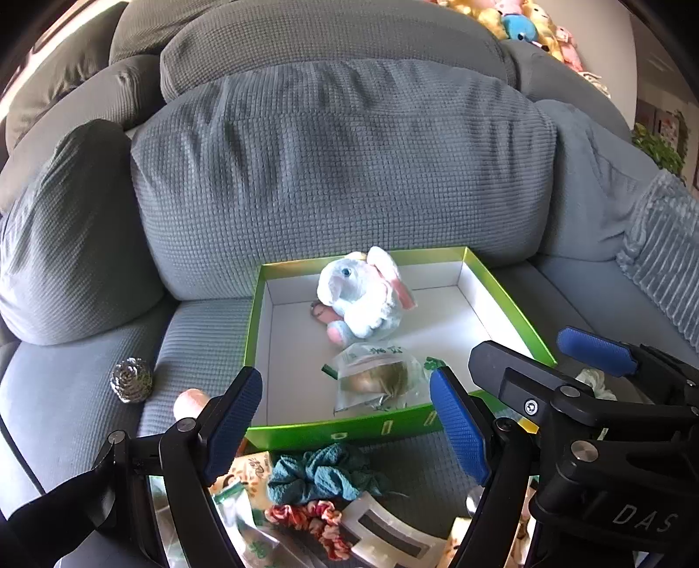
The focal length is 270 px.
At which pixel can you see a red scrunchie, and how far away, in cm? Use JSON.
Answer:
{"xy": [305, 515], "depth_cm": 14.7}

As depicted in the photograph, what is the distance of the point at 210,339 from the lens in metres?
0.312

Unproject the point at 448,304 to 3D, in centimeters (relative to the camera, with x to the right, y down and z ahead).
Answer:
(13.6, 0.9, 34.6)

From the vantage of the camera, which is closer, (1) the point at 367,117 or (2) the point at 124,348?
(1) the point at 367,117

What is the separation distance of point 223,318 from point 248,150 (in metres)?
0.218

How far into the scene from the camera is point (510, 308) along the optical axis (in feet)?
0.832

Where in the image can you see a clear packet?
(375, 380)

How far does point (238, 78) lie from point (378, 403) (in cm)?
41.3

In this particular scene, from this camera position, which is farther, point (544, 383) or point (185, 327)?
point (185, 327)

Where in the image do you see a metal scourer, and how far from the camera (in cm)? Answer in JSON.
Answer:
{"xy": [130, 380], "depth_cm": 23.7}

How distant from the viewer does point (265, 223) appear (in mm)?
276

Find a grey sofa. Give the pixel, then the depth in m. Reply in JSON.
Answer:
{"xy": [341, 174], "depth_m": 0.278}

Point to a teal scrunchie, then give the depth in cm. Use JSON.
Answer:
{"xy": [323, 476], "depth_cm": 16.1}

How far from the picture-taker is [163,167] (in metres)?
0.236

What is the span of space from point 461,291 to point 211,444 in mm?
368

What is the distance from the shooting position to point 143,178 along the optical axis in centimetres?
23.8

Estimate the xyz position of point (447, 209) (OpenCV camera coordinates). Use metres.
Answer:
(0.125, -0.109, 0.305)

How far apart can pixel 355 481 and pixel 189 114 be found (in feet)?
1.360

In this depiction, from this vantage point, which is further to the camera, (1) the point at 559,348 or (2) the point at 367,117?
(2) the point at 367,117

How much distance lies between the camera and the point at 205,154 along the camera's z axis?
23.7 centimetres

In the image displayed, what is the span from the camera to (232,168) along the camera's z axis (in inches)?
9.86

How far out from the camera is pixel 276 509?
0.476 feet

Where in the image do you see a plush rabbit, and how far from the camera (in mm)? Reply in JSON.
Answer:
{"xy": [362, 297], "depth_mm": 268}
